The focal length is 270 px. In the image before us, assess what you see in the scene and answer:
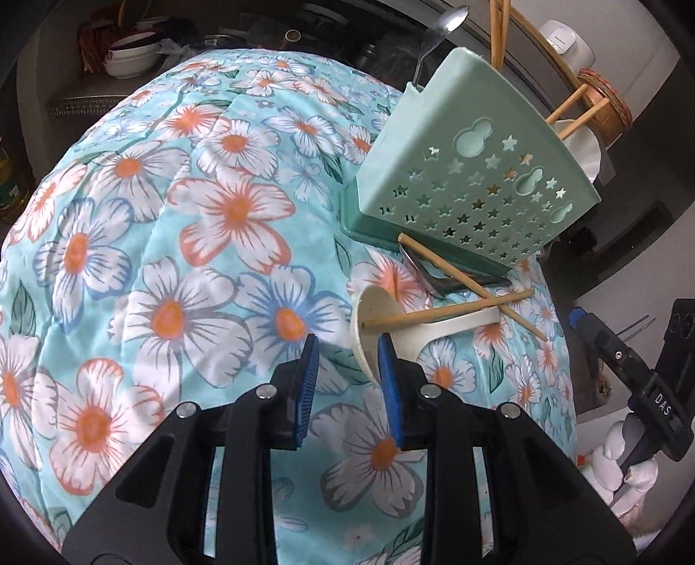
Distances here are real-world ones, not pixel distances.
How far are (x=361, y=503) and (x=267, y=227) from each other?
0.488 feet

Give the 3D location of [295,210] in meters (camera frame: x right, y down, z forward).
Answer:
(-0.031, -0.038, 0.148)

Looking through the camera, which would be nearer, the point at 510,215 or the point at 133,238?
the point at 133,238

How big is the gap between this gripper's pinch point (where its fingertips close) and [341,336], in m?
0.007

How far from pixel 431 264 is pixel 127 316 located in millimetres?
197

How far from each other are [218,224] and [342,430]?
0.386 ft

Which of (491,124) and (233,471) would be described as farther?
(491,124)

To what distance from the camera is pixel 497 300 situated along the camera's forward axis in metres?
0.208

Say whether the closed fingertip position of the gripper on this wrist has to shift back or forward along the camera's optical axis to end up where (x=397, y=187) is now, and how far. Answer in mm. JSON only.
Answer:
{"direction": "forward", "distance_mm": 22}

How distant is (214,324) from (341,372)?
6.3 centimetres

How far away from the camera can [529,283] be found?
0.893 feet

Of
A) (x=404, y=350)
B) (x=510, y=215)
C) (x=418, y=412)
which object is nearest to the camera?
(x=418, y=412)

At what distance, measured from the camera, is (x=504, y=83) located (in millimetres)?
86

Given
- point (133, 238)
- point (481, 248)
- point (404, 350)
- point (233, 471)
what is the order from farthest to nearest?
point (481, 248) > point (404, 350) > point (133, 238) > point (233, 471)

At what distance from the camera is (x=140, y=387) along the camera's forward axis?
7.6 centimetres

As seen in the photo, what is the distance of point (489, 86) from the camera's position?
3.53 inches

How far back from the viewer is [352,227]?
0.587 ft

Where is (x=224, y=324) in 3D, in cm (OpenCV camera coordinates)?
(-5.5, 2.1, 10.7)

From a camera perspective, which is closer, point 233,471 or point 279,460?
point 233,471

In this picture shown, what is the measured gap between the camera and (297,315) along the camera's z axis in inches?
5.02

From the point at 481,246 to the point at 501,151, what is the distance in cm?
9.6

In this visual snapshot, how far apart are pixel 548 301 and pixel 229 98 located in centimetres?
42.6

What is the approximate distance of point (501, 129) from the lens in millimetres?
110

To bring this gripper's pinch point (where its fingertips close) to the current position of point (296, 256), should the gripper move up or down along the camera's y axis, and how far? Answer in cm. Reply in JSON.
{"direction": "up", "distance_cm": 4.6}

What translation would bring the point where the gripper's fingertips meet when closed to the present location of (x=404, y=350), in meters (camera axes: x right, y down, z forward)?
(0.032, 0.008, 0.017)

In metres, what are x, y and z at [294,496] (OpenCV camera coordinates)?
(-0.023, 0.092, 0.081)

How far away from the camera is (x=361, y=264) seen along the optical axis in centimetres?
16.1
